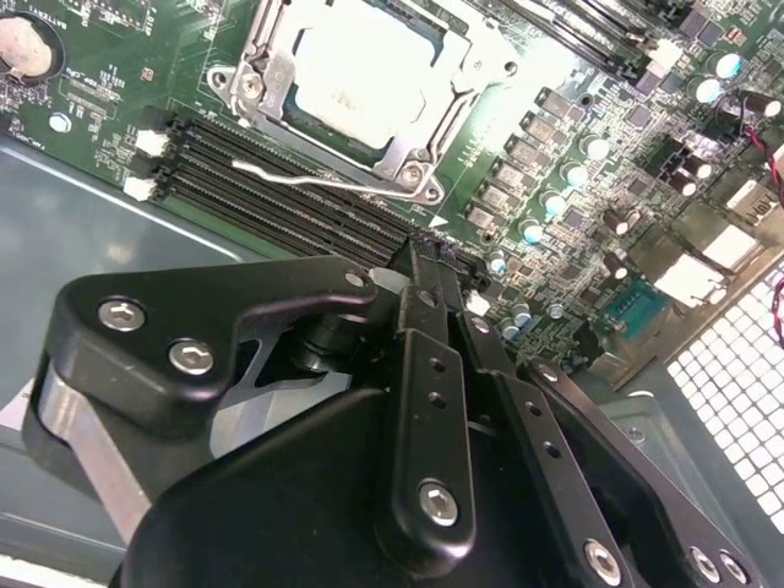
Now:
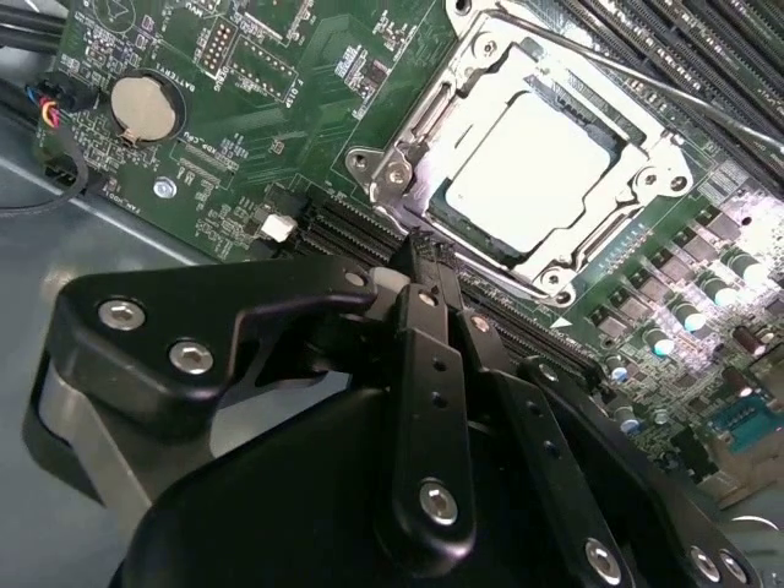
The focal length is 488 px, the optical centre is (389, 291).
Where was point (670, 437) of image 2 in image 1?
[572, 333]
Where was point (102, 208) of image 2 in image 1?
[13, 148]
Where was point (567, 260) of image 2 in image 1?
[423, 154]
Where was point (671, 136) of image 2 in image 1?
[489, 22]
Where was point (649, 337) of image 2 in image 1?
[523, 228]
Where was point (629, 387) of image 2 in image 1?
[518, 283]
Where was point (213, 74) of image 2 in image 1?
[79, 10]
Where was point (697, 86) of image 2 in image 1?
out of view
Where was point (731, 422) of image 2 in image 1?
[622, 309]
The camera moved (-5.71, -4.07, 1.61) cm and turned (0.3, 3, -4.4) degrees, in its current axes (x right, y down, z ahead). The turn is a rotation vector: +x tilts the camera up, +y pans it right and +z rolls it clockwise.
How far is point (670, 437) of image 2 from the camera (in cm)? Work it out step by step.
In image 1: (572, 333)
Lens distortion: small
Without the rotation = (572, 333) rotated by (-0.3, -3, 4.4) degrees = (540, 348)
Disparity in x = 540 - 670 = -130 px
Pixels from centre = 540 - 389 = 151 px
Depth = (focal length · move right - pixels from centre · move ahead) / disparity = (488 · (-5.71) - 151 · 1.61) / (-130) = (-2786.48 - 243.11) / (-130) = -3029.59 / (-130) = 23.3 cm
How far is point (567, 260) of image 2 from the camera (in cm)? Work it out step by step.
In image 1: (423, 154)
Lens distortion: small
Without the rotation = (423, 154) rotated by (-0.3, -3, 4.4) degrees = (408, 159)
Disparity in x = 408 - 567 = -159 px
Pixels from centre = 408 - 389 = 19 px
Depth = (focal length · move right - pixels from centre · move ahead) / disparity = (488 · (-5.71) - 19 · 1.61) / (-159) = (-2786.48 - 30.59) / (-159) = -2817.07 / (-159) = 17.7 cm
